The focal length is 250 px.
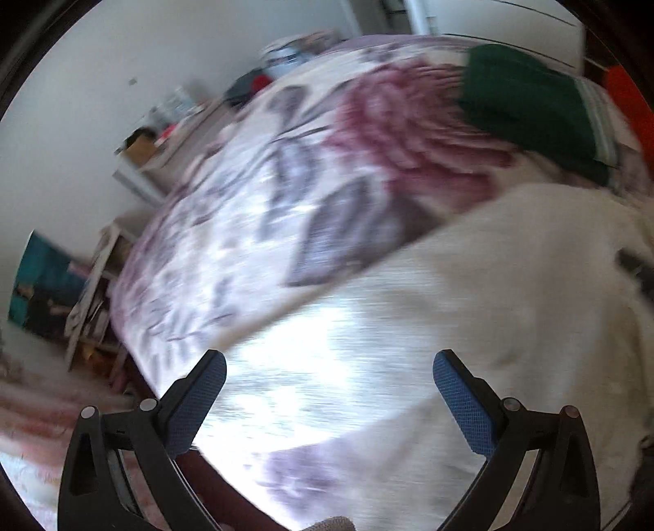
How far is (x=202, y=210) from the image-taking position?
0.426 metres

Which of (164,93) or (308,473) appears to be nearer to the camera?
(308,473)

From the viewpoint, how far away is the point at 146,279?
0.433 metres

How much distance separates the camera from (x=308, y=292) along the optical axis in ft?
0.913

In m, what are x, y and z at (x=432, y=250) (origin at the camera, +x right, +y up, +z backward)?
(0.110, 0.030, -0.249)

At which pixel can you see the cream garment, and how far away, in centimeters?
[470,293], 21.4 centimeters

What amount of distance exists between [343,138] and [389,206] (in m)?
0.173

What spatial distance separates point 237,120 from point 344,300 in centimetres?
61.0

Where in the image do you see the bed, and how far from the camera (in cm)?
[228, 229], 37.0 cm

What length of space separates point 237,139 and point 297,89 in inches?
8.54

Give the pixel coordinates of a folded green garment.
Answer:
(527, 109)

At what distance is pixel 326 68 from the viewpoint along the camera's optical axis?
53.9cm

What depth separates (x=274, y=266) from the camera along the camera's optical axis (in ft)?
1.015

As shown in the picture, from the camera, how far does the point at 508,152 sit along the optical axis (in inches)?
10.23

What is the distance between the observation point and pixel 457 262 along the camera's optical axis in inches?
9.23

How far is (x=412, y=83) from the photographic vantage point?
1.244 ft

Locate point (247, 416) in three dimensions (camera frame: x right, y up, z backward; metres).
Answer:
(-0.083, -0.140, -0.218)

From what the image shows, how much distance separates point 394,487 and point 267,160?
495mm

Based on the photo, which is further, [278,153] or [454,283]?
[278,153]
